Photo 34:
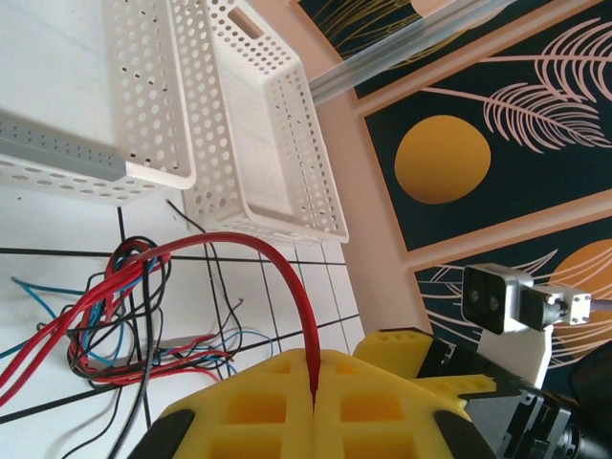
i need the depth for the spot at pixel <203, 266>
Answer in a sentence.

The camera depth at the spot at pixel <203, 266> is 39 cm.

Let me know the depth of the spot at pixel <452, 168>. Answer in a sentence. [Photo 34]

The z-distance from the camera to the spot at pixel <452, 168> is 73 cm.

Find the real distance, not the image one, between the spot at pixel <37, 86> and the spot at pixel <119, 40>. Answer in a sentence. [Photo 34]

The estimated distance from the spot at pixel <119, 40> to the spot at pixel <37, 86> is 10 cm.

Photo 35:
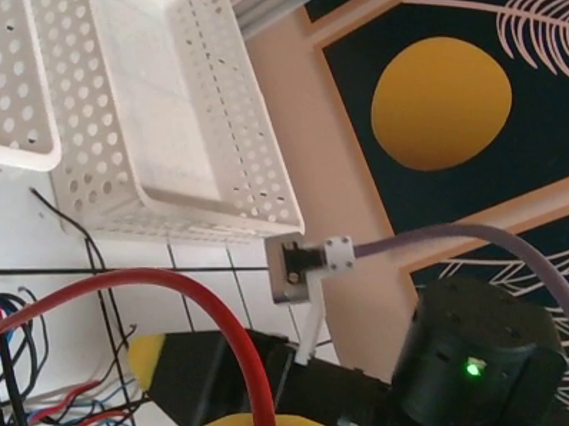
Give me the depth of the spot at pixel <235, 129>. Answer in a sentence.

From where the picture was taken, the spot at pixel <235, 129> is about 62 cm away.

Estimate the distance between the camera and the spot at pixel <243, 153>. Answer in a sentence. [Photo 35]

The distance from the camera to the spot at pixel <243, 153> comes out to 61 cm.

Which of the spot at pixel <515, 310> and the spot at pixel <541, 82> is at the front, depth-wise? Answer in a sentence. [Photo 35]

Of the spot at pixel <515, 310> and the spot at pixel <541, 82>, the shallower in depth is the spot at pixel <515, 310>.

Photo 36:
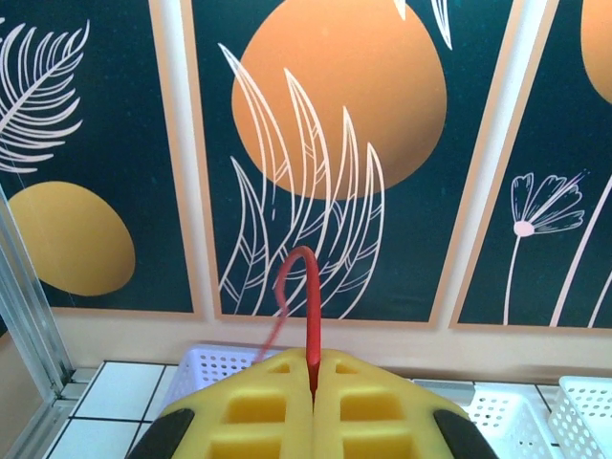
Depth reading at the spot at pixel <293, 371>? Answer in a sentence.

The camera is separated from the spot at pixel <293, 371> by 8 cm.

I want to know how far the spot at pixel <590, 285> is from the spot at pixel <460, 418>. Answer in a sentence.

Measured in 3D, the distance from the spot at pixel <590, 285> to the spot at pixel <460, 418> is 59 cm.

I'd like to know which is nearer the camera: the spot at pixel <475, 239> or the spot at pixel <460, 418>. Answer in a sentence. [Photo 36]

From the camera's viewpoint, the closer of the spot at pixel <475, 239> and the spot at pixel <460, 418> is the spot at pixel <460, 418>.

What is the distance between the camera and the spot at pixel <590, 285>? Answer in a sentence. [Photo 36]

The photo places the spot at pixel <590, 285> at a depth of 52 cm.

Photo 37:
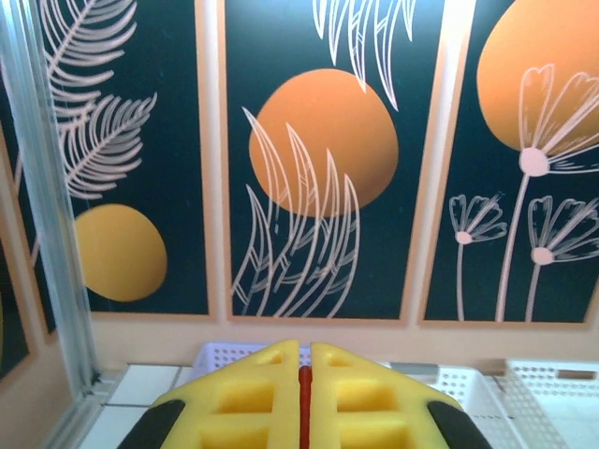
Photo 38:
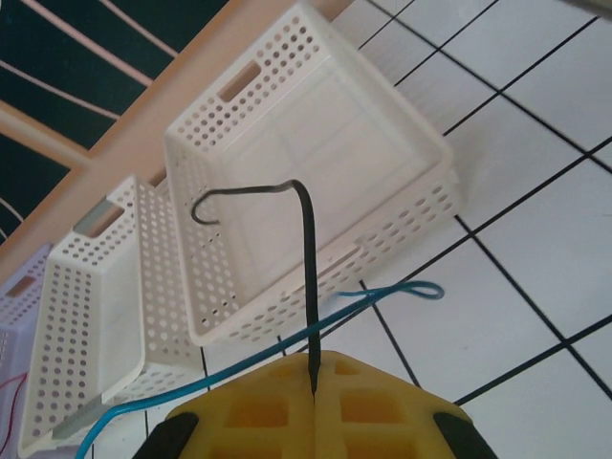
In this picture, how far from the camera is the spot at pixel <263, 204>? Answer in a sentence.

The distance from the camera to the spot at pixel <263, 204> comes out to 46 cm.

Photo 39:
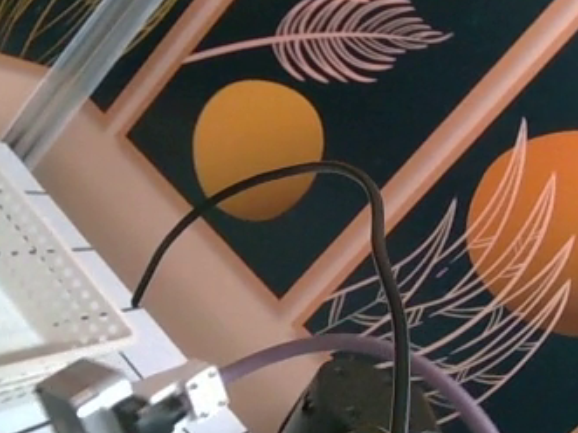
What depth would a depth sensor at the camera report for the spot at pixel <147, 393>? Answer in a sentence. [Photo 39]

The spot at pixel <147, 393> lies at roughly 28 cm from the camera.

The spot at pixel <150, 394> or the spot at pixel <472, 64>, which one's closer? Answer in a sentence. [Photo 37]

Of the spot at pixel <472, 64> and the spot at pixel <150, 394>, nearest the camera position is the spot at pixel <472, 64>.

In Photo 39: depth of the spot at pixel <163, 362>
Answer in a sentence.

From the look of it, the spot at pixel <163, 362> is 81 cm from the camera.

